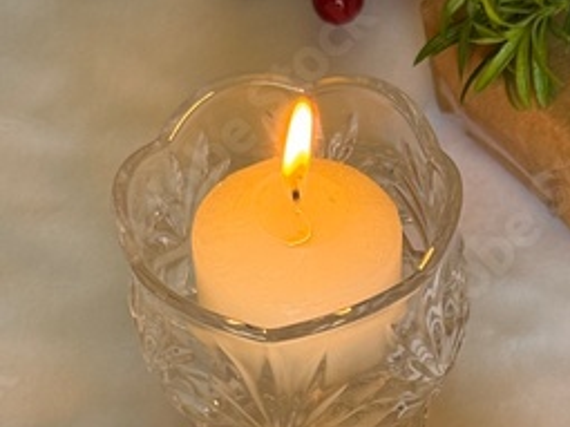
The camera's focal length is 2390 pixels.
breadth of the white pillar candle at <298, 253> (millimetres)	52
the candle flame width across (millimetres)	7
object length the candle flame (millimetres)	25
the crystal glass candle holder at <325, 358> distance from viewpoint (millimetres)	587
